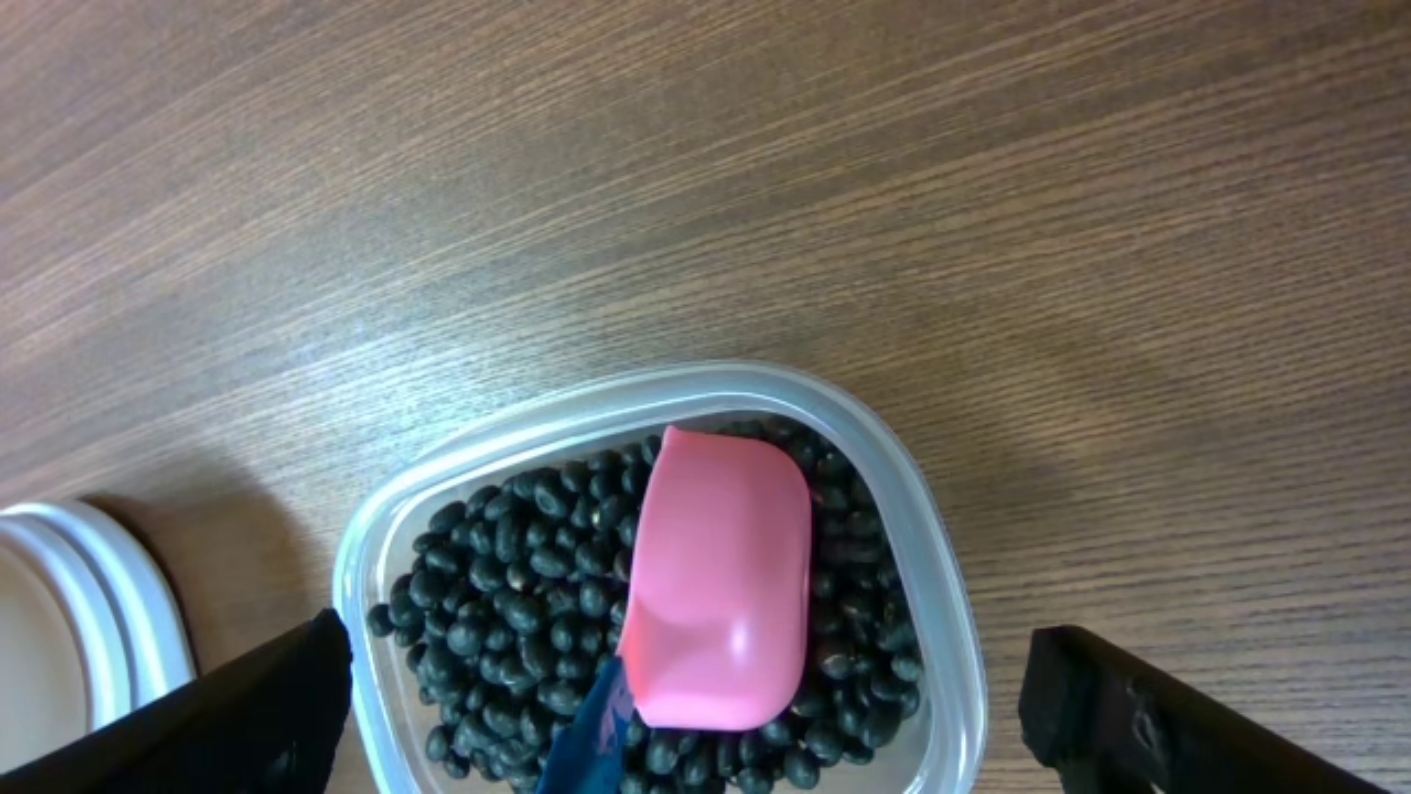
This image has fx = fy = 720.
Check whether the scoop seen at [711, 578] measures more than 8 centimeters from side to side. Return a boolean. false
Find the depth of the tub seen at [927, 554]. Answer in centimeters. 14.5
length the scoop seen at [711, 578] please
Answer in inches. 2.6
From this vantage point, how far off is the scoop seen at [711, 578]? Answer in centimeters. 15.8
